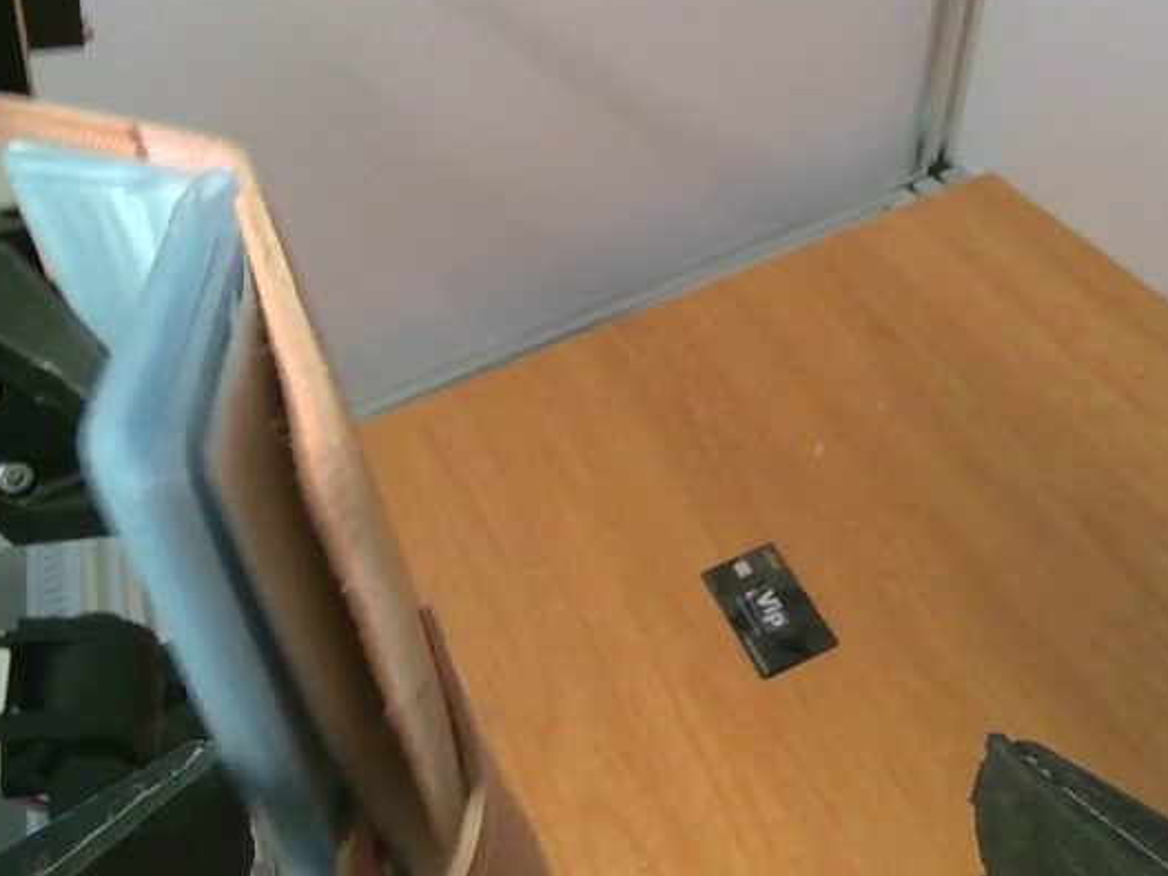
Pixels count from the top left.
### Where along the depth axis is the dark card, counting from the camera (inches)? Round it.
22 inches.

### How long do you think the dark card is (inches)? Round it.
It measures roughly 3 inches.

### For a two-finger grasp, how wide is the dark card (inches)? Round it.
I'd say 2 inches.

